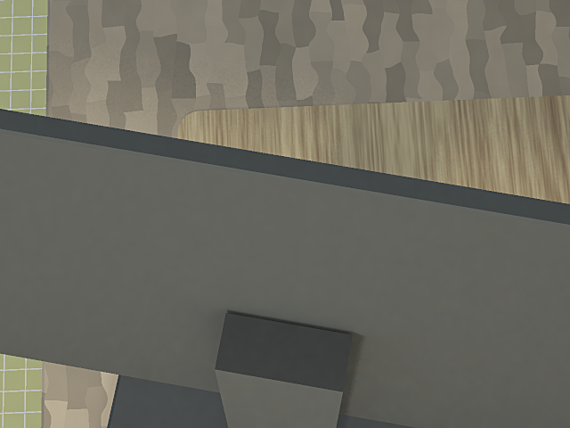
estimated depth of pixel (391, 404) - 0.727 m.
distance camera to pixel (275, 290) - 0.555 m.
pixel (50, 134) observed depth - 0.436 m.
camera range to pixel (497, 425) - 0.730 m.
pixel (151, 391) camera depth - 0.861 m.
